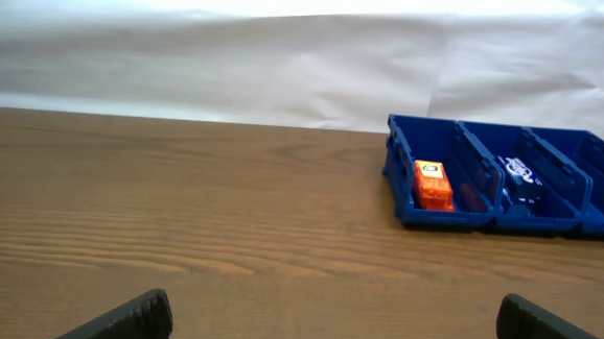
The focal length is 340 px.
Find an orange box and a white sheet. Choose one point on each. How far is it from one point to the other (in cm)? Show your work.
Orange box: at (433, 188), depth ~ 39.3 cm
White sheet: at (315, 64), depth ~ 56.3 cm
Offset in the image plane ~ 25.2 cm
Depth offset = 56.3 - 39.3 = 17.0 cm
Total distance = sqrt(offset in the image plane**2 + depth offset**2) = sqrt(25.2**2 + 17.0**2) = 30.4 cm
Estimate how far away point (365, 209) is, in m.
0.424
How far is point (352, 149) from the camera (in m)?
0.562
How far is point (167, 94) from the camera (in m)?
0.591
